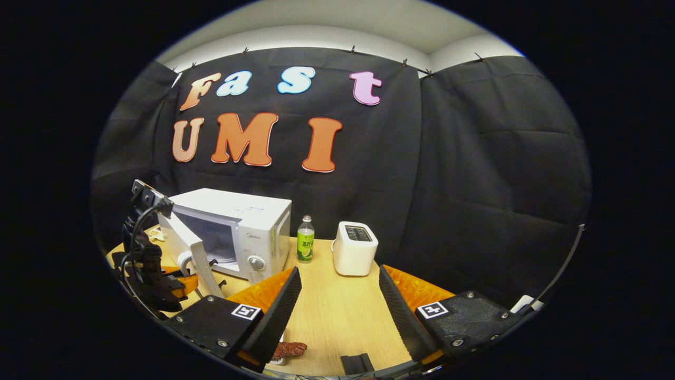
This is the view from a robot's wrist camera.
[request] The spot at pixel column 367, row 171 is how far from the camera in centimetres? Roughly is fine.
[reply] 80
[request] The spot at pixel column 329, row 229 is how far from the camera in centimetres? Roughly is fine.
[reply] 82
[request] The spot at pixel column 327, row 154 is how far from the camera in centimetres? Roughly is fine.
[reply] 76
